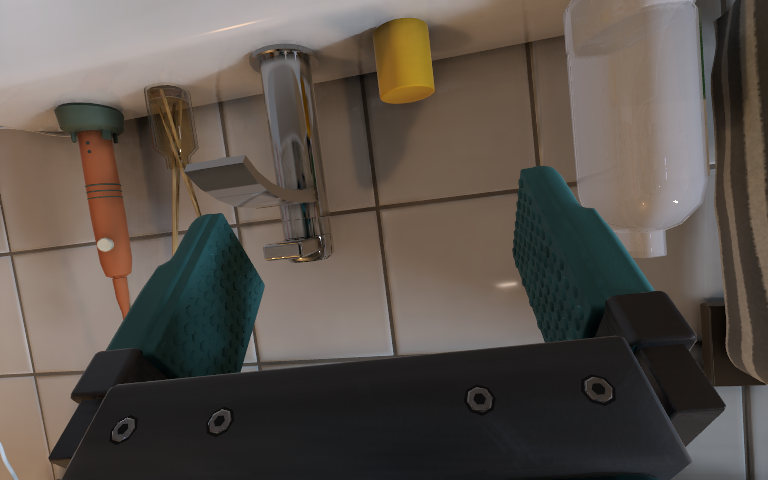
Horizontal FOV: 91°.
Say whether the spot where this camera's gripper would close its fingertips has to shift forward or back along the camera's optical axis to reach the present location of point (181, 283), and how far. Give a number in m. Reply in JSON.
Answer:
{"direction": "back", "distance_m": 0.030}

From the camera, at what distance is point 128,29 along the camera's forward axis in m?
0.261

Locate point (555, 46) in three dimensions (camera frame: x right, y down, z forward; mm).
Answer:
(147, -166, 324)

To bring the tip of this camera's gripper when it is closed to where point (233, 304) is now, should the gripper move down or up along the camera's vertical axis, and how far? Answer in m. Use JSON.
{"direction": "down", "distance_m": 0.023}

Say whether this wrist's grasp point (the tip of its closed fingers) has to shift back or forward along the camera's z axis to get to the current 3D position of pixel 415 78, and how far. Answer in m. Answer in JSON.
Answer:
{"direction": "forward", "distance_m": 0.130}

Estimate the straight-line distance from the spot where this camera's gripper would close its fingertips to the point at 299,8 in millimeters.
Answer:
191

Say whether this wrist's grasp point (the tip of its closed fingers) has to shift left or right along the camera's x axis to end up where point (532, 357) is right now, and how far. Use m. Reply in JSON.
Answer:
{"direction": "right", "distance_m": 0.028}

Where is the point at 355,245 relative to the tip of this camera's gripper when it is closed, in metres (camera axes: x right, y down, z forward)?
(-0.025, 0.007, 0.241)

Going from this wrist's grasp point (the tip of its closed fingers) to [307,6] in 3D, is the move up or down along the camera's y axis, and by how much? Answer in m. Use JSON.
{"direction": "up", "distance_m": 0.147}

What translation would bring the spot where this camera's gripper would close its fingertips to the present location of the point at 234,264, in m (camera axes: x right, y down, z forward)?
(-0.047, 0.010, -0.004)

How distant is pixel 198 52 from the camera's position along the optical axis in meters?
0.272

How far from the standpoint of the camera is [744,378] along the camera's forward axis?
0.312 m

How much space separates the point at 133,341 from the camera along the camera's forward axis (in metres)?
0.088

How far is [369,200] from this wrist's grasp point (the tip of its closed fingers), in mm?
237

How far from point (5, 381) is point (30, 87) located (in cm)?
39.4

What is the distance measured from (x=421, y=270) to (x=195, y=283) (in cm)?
27.4

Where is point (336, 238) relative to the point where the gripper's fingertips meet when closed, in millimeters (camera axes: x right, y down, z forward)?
(-44, 0, 244)

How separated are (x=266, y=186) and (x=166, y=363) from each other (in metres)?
0.137

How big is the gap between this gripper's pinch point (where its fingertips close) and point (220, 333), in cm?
5.8

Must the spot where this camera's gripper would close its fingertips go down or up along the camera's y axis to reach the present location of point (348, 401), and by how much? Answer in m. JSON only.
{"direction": "down", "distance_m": 0.029}
